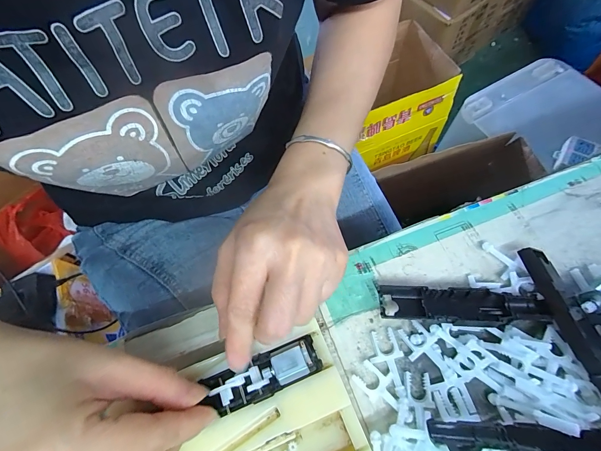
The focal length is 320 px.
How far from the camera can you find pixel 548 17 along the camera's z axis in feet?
3.857

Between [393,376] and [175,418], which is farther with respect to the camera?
[393,376]

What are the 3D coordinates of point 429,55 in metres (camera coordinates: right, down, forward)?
(0.298, -0.394, 0.737)

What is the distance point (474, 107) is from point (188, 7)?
2.628ft

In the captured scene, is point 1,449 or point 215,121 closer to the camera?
point 1,449

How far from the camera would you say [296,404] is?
0.185 meters

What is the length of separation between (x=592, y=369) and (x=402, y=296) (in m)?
0.108

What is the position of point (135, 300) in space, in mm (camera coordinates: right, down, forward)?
(-156, 71, 298)

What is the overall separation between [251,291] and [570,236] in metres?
0.238

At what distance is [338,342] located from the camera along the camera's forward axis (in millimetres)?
217

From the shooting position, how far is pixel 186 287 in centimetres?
28.1

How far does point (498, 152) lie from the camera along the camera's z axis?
691 millimetres

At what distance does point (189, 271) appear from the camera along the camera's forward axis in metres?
0.293

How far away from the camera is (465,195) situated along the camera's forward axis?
2.531 ft

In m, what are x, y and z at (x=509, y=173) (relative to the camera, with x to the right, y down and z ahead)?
(0.442, -0.109, 0.672)

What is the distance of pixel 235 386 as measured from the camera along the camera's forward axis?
0.626ft

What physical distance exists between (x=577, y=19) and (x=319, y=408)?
1.475 metres

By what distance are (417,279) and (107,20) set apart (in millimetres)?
239

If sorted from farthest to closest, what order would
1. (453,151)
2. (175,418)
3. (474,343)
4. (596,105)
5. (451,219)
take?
(596,105) → (453,151) → (451,219) → (474,343) → (175,418)

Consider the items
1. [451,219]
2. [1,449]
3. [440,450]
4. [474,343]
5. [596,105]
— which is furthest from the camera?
[596,105]

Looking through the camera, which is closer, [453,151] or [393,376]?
[393,376]

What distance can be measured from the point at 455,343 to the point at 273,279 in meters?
0.128

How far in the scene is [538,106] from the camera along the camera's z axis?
0.784 m
